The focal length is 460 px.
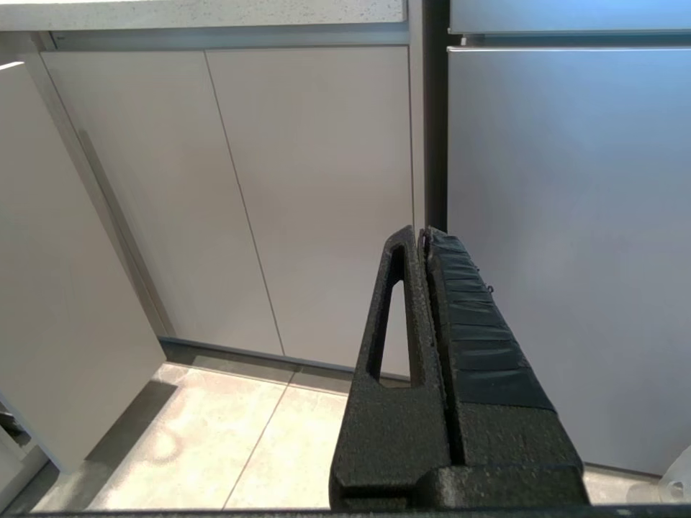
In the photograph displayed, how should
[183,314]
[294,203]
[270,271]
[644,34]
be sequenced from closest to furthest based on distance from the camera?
[644,34] → [294,203] → [270,271] → [183,314]

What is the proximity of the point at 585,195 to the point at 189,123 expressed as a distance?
1.971ft

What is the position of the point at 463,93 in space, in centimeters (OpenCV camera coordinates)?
(13.7, -19.1, 52.4)

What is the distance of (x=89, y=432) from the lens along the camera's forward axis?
906mm

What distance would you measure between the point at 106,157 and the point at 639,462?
3.560ft

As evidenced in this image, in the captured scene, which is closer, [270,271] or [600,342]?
[600,342]

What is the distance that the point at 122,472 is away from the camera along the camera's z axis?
0.951 meters

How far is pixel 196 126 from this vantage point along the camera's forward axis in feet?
2.506

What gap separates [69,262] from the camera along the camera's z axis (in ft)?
2.716

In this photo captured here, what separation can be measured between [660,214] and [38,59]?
95.0cm

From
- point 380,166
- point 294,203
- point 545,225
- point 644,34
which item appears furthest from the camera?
point 294,203

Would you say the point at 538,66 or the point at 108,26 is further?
the point at 108,26

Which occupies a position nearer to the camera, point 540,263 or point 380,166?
point 540,263

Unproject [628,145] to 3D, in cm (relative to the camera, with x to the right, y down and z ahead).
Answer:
(31.8, -12.7, 49.3)

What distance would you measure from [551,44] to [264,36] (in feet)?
1.240

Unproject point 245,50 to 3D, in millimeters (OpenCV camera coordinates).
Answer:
(-138, -292, 664)

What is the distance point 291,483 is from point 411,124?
686mm

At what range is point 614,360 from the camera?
655 millimetres

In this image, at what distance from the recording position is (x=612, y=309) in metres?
0.610

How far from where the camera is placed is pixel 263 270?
0.895m

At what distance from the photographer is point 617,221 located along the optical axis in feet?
1.779

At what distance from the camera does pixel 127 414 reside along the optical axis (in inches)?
41.86

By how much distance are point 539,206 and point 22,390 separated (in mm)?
841
